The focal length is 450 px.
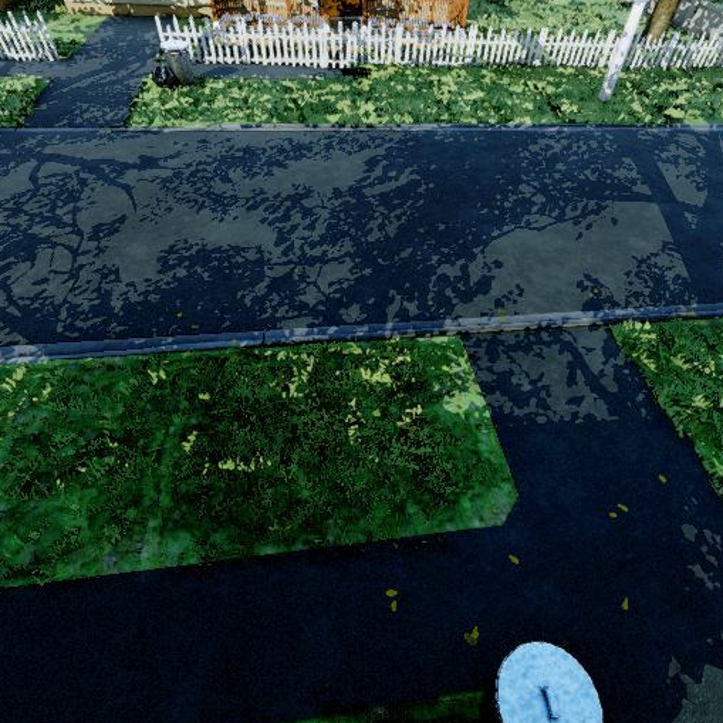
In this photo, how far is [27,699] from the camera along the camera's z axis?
3.72m

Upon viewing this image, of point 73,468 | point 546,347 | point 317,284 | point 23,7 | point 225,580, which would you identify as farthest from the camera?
point 23,7

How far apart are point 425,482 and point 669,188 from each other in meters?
9.02

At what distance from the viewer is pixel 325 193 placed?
8.83 meters

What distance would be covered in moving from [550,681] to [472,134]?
11132 mm

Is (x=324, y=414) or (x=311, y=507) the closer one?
(x=311, y=507)

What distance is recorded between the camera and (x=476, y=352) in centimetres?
619

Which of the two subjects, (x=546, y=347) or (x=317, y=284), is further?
(x=317, y=284)

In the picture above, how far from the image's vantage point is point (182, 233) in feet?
25.8

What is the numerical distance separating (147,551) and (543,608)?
3666 mm

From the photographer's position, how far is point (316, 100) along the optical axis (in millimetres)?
11427

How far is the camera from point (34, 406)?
555 cm

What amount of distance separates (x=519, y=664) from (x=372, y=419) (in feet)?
9.38

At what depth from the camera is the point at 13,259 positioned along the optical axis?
7349mm

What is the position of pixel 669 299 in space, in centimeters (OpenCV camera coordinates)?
(500, -102, 704)

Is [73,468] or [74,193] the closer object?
[73,468]

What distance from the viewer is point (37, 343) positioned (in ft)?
20.6

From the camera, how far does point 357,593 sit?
4.17 meters

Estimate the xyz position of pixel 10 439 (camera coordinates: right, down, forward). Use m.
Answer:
(-3.81, 0.84, 5.24)

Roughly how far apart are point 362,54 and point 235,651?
14.8m

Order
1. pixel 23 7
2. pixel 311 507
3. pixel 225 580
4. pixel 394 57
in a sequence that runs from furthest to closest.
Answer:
pixel 23 7
pixel 394 57
pixel 311 507
pixel 225 580

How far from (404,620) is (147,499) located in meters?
2.77

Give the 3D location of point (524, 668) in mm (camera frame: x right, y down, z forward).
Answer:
(1096, 2040, 3047)
